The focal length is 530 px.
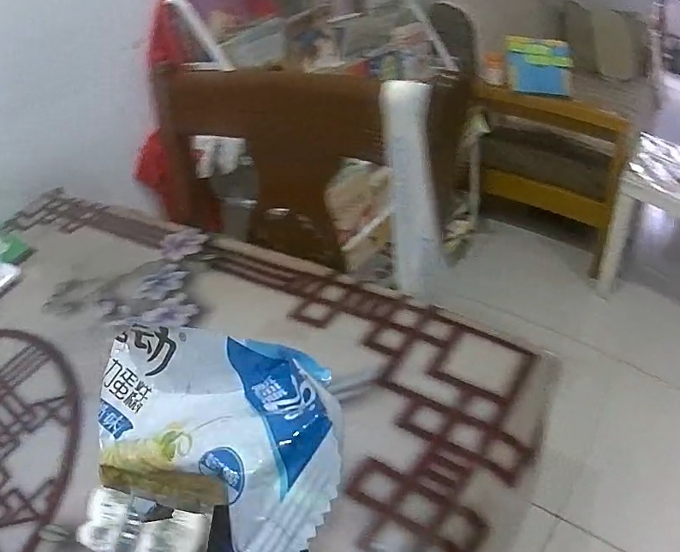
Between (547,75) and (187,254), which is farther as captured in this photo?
(547,75)

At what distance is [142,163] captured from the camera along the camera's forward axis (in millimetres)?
1081

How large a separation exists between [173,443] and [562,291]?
1776 millimetres

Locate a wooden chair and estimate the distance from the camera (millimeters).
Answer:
(277, 133), 584 millimeters

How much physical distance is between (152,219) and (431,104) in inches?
17.46

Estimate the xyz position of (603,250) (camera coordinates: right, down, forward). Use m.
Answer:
(0.889, -0.129, 1.632)

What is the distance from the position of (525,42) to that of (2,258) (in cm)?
156.2

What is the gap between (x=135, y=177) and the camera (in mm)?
1088

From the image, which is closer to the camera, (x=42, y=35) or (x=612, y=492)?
(x=42, y=35)

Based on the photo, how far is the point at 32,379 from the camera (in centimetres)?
47.4

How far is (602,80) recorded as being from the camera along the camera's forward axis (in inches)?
100.48

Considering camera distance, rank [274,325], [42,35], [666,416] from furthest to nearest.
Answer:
[666,416] → [42,35] → [274,325]

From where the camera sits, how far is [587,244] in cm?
191.5

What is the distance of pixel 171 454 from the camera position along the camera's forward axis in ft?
0.339

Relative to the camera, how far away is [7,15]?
0.736m

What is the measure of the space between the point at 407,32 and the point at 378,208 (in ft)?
2.124

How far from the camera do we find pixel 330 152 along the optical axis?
0.556m

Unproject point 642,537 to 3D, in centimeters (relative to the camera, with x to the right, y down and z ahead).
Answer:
(74.2, 54.5, 98.1)
